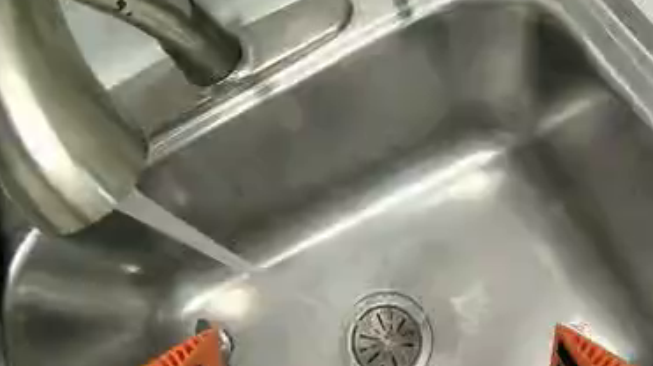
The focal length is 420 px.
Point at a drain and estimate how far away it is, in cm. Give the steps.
Location: (391, 333)
Endpoints: (347, 341), (432, 341)
Span in pixels = 432 - 347 = 85 px
Physical span ~ 10.3 cm
Distance from the camera = focal length * physical span / span in pixels = 420 * 10.3 / 85 = 50.9 cm
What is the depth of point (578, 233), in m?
0.455
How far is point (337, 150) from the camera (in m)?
0.453
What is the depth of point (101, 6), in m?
0.223
